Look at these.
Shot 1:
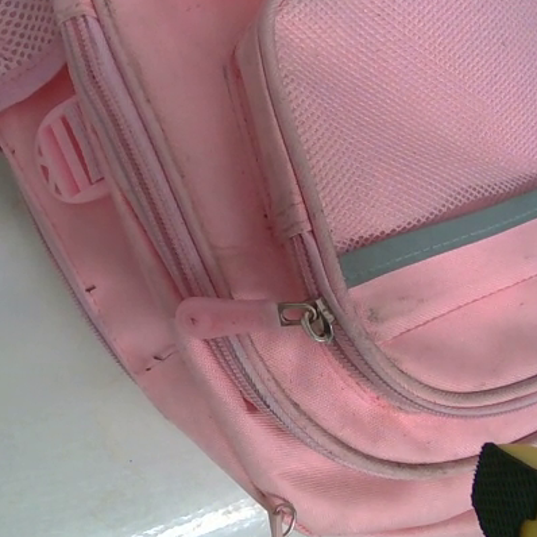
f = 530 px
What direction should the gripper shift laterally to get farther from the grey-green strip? Left
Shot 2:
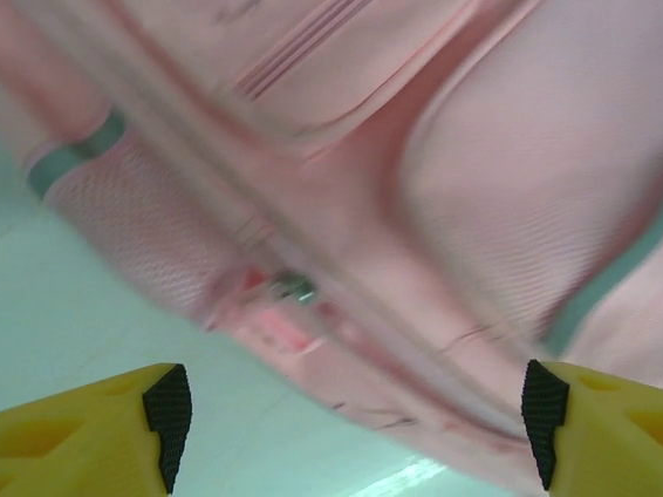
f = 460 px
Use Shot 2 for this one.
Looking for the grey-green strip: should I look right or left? Left
